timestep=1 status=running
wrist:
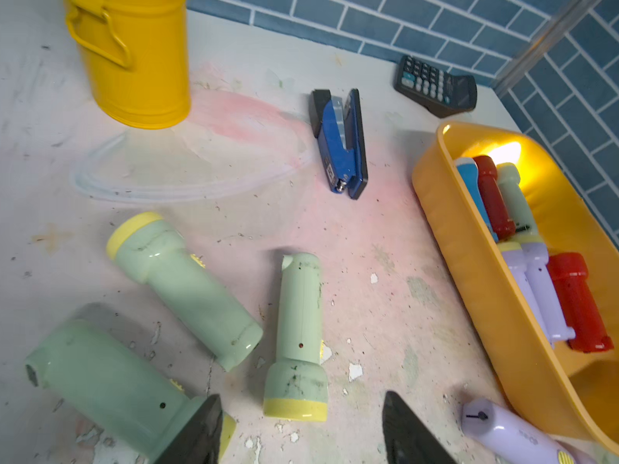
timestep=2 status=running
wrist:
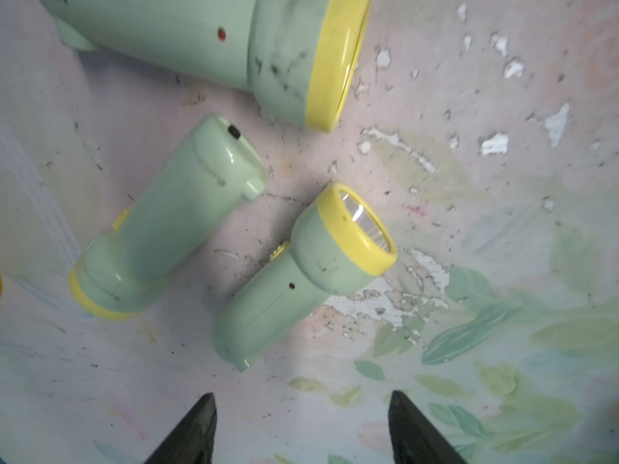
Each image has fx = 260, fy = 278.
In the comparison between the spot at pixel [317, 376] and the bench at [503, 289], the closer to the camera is the bench at [503, 289].
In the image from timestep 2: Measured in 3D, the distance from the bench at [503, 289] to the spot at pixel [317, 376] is one hundred forty-two millimetres.
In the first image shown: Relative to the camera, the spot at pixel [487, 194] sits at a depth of three hundred sixty millimetres.
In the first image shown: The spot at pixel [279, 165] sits three hundred three millimetres from the camera.
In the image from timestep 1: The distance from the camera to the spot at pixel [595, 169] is five hundred fifty-one millimetres.
